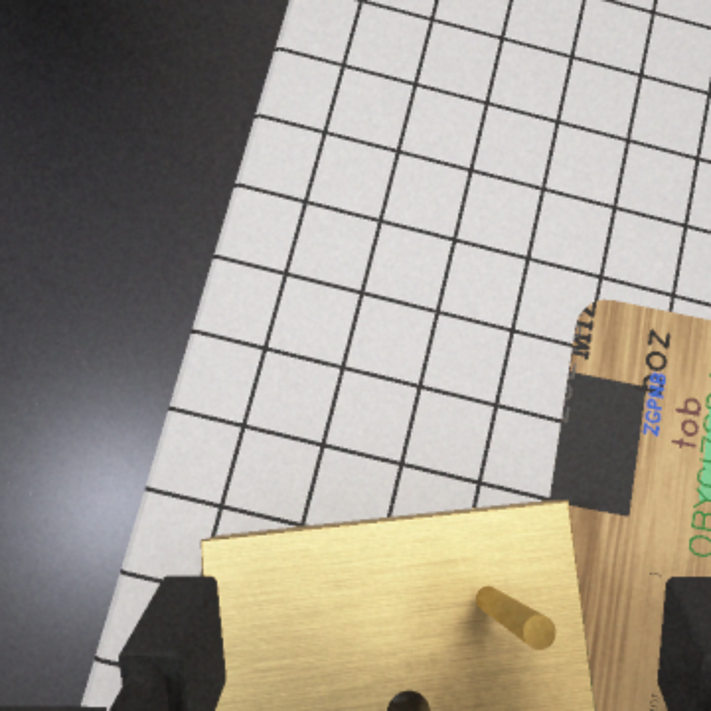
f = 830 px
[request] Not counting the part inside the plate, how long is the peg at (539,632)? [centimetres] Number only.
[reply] 6.2
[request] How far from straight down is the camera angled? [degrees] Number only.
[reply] 10
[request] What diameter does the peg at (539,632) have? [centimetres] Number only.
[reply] 0.7
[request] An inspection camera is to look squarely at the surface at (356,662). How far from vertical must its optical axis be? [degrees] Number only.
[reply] 0
